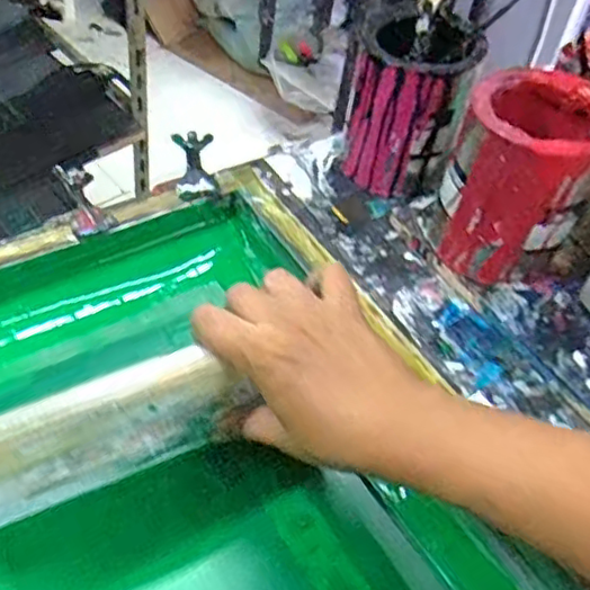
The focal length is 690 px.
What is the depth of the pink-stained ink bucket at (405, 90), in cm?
66.3
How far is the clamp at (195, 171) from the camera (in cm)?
62.9
